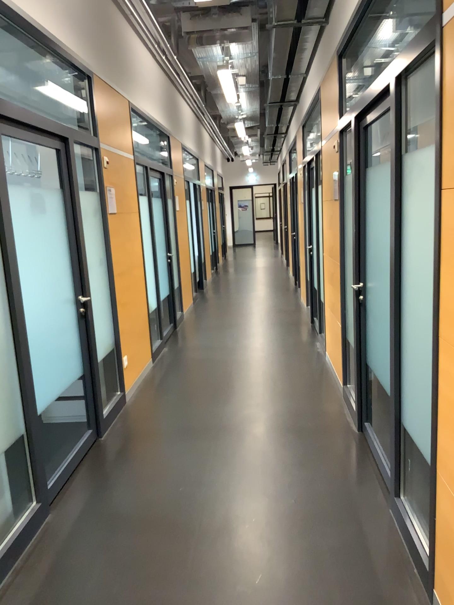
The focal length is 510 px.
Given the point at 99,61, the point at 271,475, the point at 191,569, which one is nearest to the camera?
the point at 191,569

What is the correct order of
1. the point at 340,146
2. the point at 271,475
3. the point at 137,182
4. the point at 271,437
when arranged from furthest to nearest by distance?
the point at 137,182 > the point at 340,146 > the point at 271,437 > the point at 271,475

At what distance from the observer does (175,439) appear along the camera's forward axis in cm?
348

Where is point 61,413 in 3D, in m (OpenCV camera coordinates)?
(-1.24, 0.89, 3.81)

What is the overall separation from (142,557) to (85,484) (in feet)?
2.55

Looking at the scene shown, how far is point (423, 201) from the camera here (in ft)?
6.39

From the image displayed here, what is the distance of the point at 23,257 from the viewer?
3533 millimetres

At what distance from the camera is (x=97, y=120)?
13.1 feet

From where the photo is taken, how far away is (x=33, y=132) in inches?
111

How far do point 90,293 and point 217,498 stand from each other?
5.61 feet

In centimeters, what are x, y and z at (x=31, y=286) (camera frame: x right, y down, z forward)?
(-150, -8, 388)

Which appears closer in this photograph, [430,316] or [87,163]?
[430,316]

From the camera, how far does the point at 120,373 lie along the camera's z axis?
4273 mm

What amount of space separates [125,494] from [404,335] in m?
1.76

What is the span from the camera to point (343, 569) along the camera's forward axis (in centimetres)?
218

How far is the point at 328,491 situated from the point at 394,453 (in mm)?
510

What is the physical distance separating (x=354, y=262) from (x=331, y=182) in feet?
2.14

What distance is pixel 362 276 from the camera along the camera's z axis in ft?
12.7

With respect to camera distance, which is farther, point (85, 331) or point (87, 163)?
point (87, 163)

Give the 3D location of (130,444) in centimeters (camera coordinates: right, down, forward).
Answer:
(-65, 101, 345)

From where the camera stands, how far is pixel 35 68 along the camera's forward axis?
422 cm

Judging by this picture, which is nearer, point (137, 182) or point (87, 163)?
point (87, 163)

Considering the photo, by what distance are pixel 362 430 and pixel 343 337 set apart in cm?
84
